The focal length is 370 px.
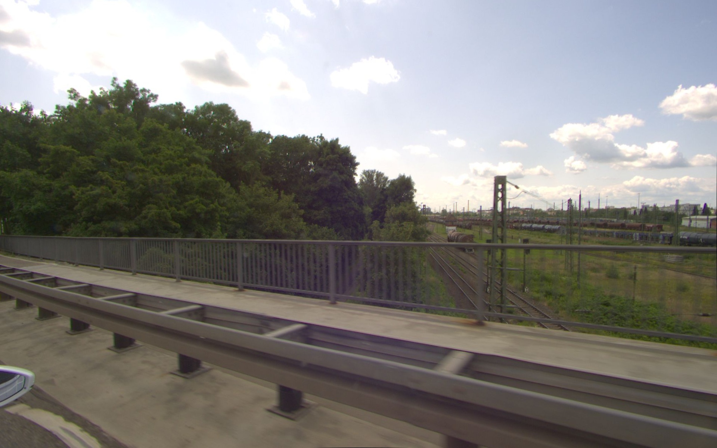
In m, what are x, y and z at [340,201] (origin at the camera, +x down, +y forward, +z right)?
(-4.07, 52.61, -2.62)

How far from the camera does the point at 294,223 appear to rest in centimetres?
3611

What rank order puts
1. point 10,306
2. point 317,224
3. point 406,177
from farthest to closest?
point 406,177, point 317,224, point 10,306

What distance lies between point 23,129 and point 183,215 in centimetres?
1364

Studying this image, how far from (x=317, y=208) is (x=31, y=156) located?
32.8 m

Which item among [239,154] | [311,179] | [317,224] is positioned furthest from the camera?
[311,179]

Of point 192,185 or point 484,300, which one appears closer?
point 192,185

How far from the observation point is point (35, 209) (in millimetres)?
19732

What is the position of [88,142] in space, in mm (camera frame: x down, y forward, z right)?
(-5705, 24516, -18104)

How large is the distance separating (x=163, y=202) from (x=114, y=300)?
19.9m

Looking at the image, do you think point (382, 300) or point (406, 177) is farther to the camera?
point (406, 177)

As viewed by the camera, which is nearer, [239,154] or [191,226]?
[191,226]

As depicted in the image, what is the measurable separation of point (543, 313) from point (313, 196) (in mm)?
32632

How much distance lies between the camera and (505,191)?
14134mm

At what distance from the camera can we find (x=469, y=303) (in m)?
41.2

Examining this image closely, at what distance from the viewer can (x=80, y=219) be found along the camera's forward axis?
2099 centimetres

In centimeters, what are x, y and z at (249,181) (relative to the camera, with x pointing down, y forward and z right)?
(-589, 4579, -1365)

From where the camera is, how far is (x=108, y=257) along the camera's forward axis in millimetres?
11170

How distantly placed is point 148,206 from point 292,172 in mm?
41191

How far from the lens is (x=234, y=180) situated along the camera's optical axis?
50908 millimetres

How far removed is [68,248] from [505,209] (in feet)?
54.1

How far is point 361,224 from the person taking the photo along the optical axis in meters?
62.6

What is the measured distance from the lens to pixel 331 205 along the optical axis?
5428cm
